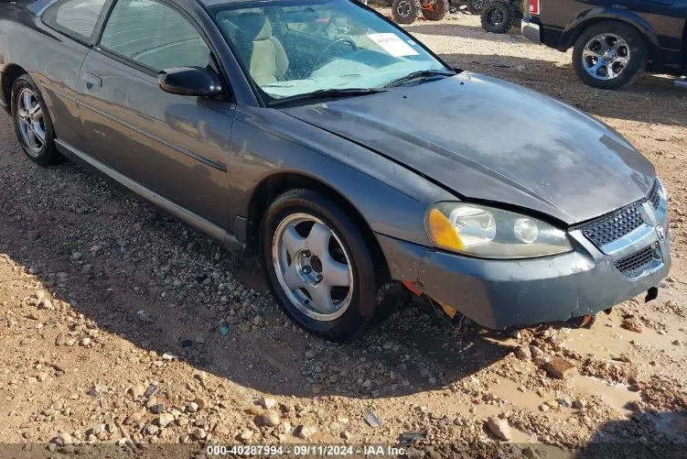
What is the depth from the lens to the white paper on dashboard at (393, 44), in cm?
377.3
